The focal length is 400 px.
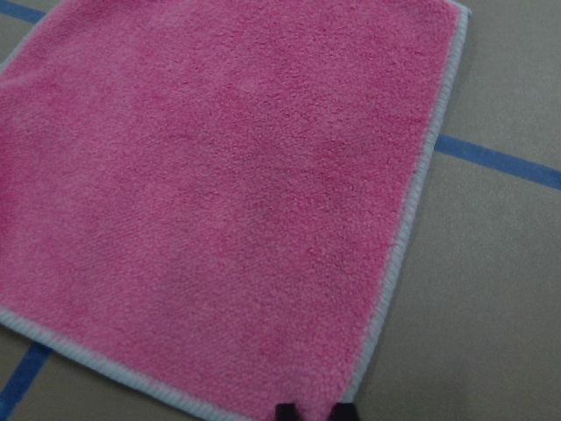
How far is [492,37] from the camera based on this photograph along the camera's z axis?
22.4cm

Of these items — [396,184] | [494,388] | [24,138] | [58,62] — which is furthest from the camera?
[58,62]

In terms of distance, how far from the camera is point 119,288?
177mm

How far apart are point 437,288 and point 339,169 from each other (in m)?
0.068

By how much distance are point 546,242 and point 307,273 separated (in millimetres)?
106

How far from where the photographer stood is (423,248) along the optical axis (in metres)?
0.178

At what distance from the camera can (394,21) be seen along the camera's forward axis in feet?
0.756

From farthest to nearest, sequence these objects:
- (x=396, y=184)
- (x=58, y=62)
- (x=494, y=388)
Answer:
(x=58, y=62), (x=396, y=184), (x=494, y=388)

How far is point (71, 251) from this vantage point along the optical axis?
0.606 ft

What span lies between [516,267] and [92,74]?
0.236m

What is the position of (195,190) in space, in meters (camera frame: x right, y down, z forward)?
(-0.040, -0.009, 0.192)

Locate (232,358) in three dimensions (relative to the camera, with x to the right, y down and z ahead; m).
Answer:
(-0.019, 0.060, 0.163)

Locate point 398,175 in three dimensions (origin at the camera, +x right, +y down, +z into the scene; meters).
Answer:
(0.055, -0.016, 0.190)

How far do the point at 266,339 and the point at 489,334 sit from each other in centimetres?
9.0

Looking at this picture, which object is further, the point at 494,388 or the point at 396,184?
the point at 396,184

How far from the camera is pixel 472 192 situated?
0.188 meters

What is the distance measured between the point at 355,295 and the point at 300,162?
68mm

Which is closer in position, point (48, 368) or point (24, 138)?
point (48, 368)

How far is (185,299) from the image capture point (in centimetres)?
17.3

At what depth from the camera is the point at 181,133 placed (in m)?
0.205

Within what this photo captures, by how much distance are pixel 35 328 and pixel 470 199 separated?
201 millimetres

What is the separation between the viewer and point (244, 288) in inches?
6.82

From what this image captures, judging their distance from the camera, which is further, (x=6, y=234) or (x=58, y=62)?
(x=58, y=62)
